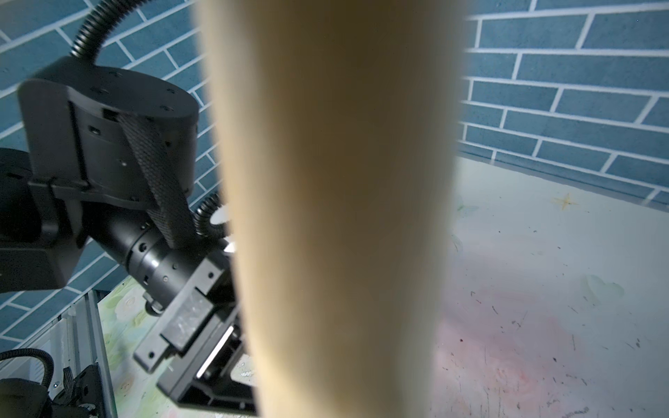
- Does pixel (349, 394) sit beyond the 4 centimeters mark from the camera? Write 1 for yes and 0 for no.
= 1
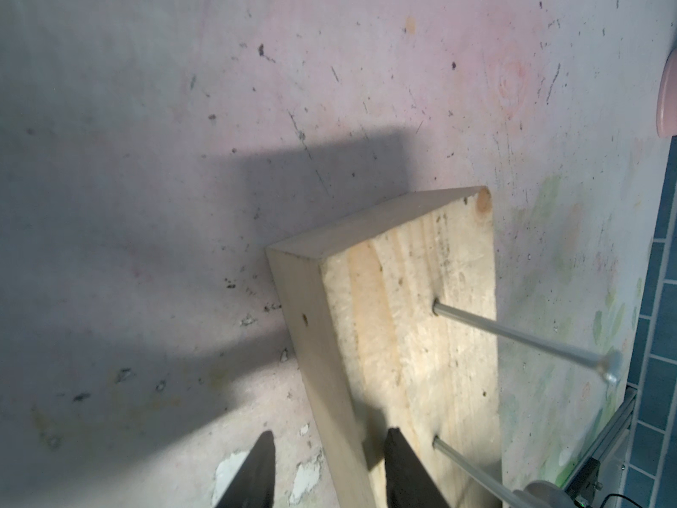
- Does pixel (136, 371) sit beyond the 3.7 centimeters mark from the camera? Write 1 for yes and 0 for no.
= 1
